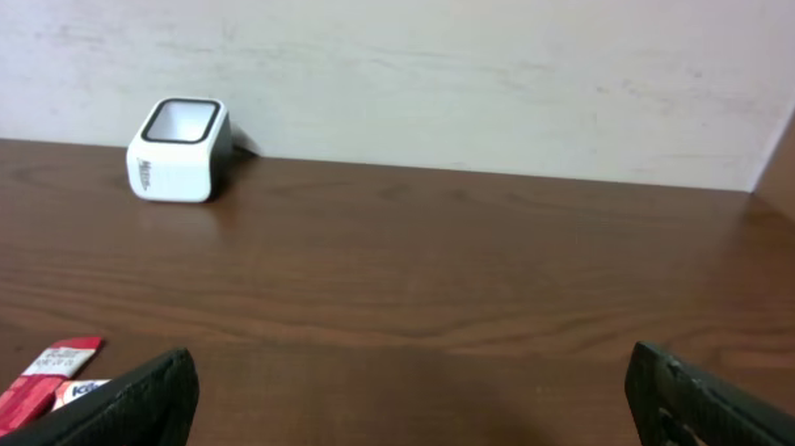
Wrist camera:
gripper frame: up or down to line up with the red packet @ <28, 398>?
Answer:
Down.
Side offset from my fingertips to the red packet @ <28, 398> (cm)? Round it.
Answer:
22 centimetres left.
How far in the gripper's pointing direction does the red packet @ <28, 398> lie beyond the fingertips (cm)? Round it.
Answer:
11 centimetres.
